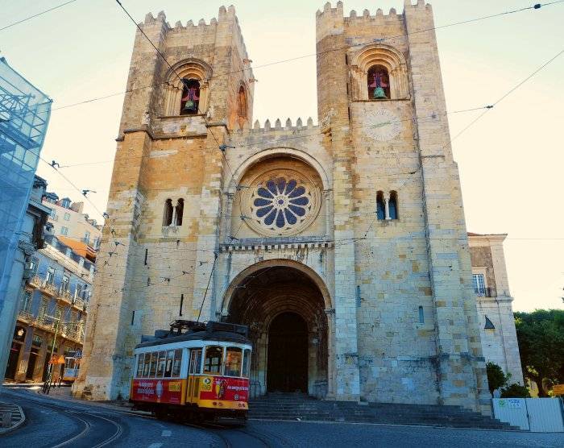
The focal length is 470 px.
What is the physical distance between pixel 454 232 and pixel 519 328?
17.1m

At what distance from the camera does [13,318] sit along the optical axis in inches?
437

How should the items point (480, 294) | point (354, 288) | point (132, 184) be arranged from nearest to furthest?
point (354, 288), point (132, 184), point (480, 294)

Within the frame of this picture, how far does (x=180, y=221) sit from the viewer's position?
1955 cm

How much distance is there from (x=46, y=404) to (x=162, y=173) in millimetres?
9725

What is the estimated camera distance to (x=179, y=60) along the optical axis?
72.7ft

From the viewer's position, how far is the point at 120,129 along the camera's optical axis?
67.9ft

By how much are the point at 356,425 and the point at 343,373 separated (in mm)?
3023

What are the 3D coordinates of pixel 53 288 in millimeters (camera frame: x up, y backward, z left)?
(-4370, -31953, 15582)

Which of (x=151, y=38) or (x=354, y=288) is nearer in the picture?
(x=354, y=288)

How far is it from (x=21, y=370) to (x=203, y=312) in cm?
1809

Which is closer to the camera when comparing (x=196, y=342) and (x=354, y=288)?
(x=196, y=342)

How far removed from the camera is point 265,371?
758 inches

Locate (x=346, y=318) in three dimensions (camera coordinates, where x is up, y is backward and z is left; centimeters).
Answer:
(-318, -1576, -215)

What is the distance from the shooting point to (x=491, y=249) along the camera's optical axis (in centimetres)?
2577

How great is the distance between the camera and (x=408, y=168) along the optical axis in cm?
1820

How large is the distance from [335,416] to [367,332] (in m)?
3.75

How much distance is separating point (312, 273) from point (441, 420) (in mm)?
6474

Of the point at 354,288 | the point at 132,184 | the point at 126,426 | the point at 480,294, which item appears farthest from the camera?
the point at 480,294

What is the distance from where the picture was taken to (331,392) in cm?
1528

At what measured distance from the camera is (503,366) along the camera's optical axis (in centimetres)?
2358

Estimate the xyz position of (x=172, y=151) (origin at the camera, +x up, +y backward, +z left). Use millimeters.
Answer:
(3122, -20281, 4762)

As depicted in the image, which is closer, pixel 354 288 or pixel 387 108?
pixel 354 288
